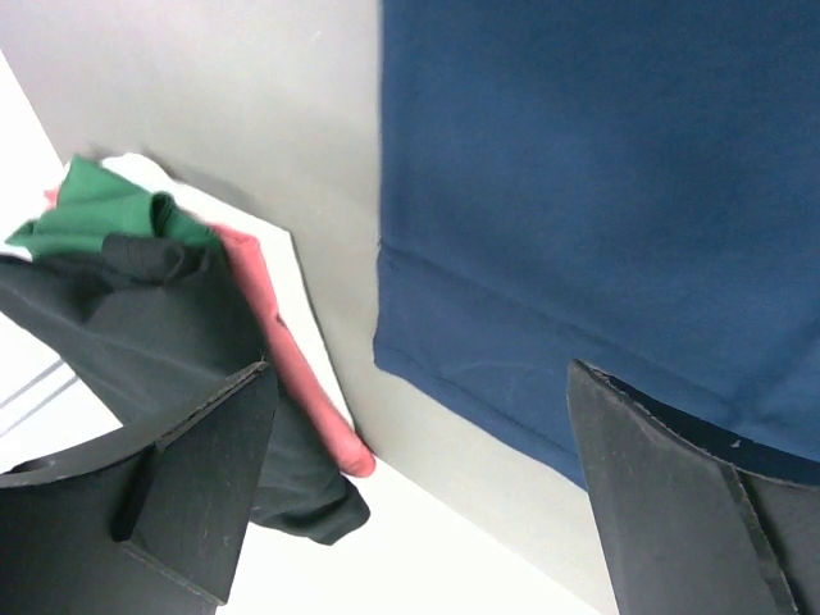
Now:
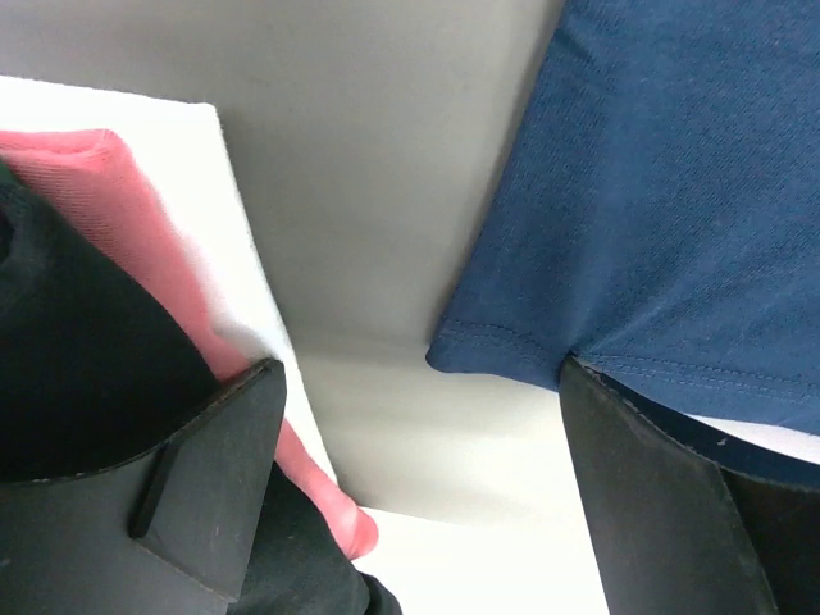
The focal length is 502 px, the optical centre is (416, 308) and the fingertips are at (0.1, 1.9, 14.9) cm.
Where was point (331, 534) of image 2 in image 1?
[331, 446]
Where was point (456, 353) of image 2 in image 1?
[384, 360]
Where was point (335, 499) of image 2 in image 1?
[341, 429]
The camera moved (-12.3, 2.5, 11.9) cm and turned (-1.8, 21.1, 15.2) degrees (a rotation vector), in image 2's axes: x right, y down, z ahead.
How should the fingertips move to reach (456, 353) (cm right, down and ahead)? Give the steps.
In image 1: (384, 360)
Lens distortion: small
With the camera's turn undone = (384, 360) rotated by (1.8, -21.1, -15.2) degrees = (202, 381)
Parallax in x = 202 - 456 = -254 px
Pixels from centre = 202 - 416 = -214 px
Depth = (focal length * move right - pixels from centre * move ahead) / parallax = (502 * (-12.3) - (-214) * 11.9) / (-254) = (-6174.6 - (-2546.6)) / (-254) = -3628 / (-254) = 14.3 cm
Right of the camera = (x - centre x) * depth / focal length = (456 - 416) * 14.3 / 502 = 1.1 cm
Down from the camera = (y - centre y) * depth / focal length = (353 - 308) * 14.3 / 502 = 1.3 cm
From the fingertips = (right, down, depth) - fingertips = (1.1, 1.3, 14.3) - (0.1, 1.9, 14.9) = (1.0, -0.6, -0.6) cm
Between the fingers? yes
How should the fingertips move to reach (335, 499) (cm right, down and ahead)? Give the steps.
In image 1: (341, 429)
Lens distortion: small
With the camera's turn undone = (341, 429) rotated by (1.8, -21.1, -15.2) degrees = (174, 470)
Parallax in x = 174 - 335 = -161 px
Pixels from centre = 174 - 416 = -242 px
Depth = (focal length * move right - pixels from centre * move ahead) / parallax = (502 * (-12.3) - (-242) * 11.9) / (-161) = (-6174.6 - (-2879.8)) / (-161) = -3294.8 / (-161) = 20.5 cm
Right of the camera = (x - centre x) * depth / focal length = (335 - 416) * 20.5 / 502 = -3.3 cm
Down from the camera = (y - centre y) * depth / focal length = (499 - 308) * 20.5 / 502 = 7.8 cm
From the fingertips = (right, down, depth) - fingertips = (-3.3, 7.8, 20.5) - (0.1, 1.9, 14.9) = (-3.4, 5.9, 5.6) cm
Between the fingers? no
